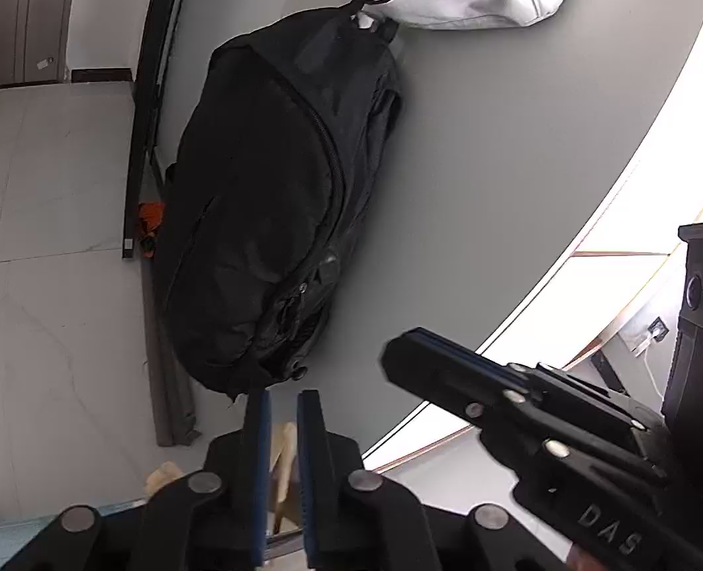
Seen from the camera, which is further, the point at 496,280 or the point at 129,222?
the point at 129,222

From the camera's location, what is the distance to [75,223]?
37.81 inches

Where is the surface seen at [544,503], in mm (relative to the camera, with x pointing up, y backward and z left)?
(-53, -84, -51)

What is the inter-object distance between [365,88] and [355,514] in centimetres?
32.0

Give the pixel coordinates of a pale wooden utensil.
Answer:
(286, 457)

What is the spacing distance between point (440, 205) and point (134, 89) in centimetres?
203.9

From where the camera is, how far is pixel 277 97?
0.30 m

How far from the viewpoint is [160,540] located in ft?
0.17

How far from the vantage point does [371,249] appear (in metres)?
0.43

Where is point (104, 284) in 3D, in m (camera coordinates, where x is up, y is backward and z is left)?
(0.008, -0.870, 0.602)

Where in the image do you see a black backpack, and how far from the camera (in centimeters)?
[281, 210], 31.6 centimeters

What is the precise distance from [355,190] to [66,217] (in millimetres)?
1033

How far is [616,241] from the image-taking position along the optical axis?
36.1 cm

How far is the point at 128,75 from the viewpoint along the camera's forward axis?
68.14 inches

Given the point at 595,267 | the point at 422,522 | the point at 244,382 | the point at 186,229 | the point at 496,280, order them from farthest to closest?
1. the point at 244,382
2. the point at 186,229
3. the point at 595,267
4. the point at 496,280
5. the point at 422,522

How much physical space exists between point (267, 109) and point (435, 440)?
2.338 feet

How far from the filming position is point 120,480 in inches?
23.49

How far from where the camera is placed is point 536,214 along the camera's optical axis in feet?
0.91

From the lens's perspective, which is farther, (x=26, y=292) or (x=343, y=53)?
(x=26, y=292)
